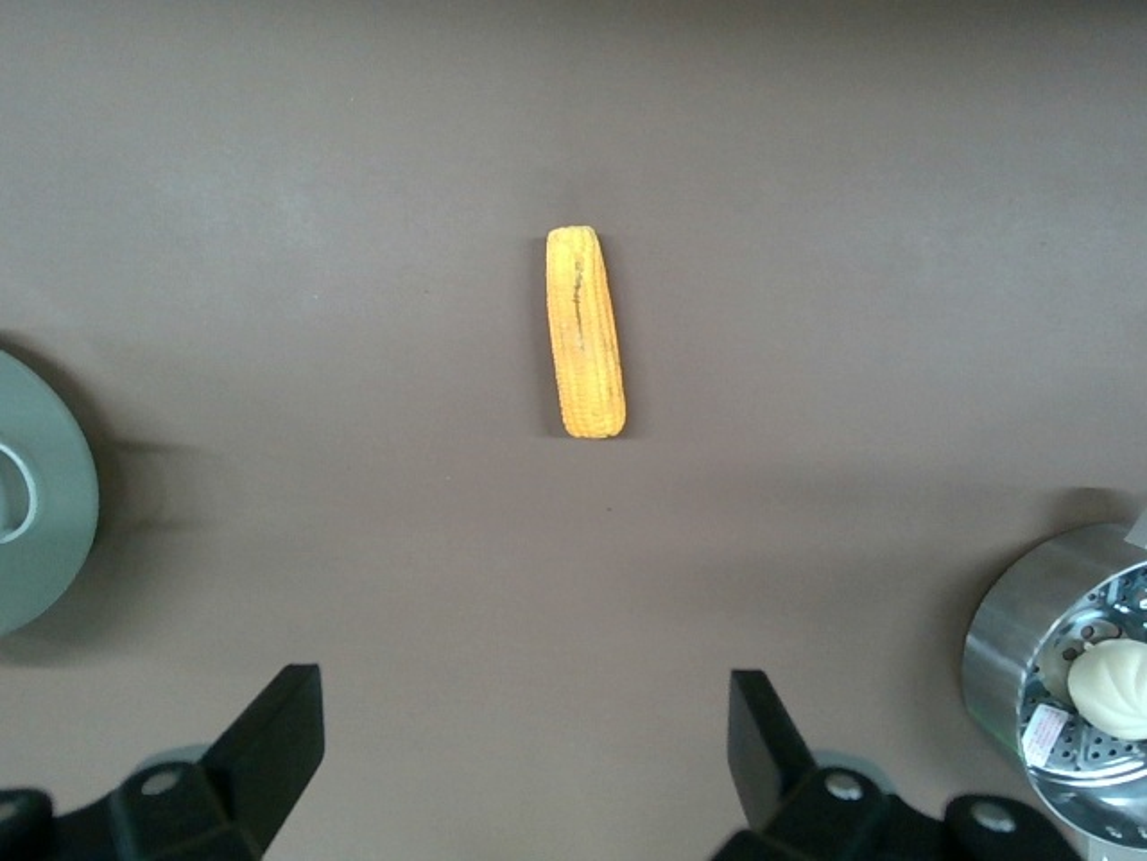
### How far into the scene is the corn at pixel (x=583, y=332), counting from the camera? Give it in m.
Somewhere near 0.495 m.

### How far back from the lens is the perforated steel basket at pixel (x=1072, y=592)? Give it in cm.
About 49.4 cm from the camera.

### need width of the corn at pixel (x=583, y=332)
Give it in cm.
I'd say 4.6 cm.

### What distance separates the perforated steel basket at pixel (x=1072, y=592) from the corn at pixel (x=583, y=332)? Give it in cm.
roughly 39.8 cm

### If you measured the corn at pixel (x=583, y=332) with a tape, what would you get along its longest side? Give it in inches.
It measures roughly 5.9 in.

